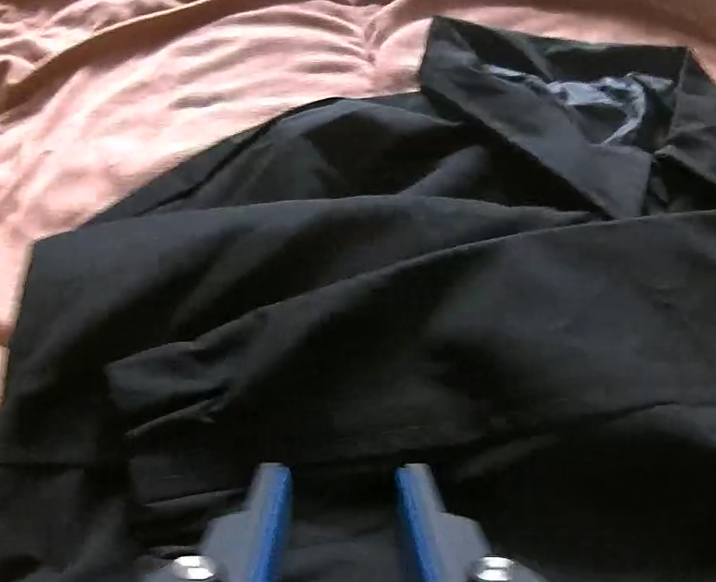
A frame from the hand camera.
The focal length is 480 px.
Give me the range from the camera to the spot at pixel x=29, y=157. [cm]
22.5
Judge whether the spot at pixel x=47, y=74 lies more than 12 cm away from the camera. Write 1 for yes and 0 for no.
1
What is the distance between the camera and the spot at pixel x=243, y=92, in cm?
24.6
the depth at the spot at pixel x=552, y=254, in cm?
12.6
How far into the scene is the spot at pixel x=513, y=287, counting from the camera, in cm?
12.1
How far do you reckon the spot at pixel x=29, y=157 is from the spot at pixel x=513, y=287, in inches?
10.5
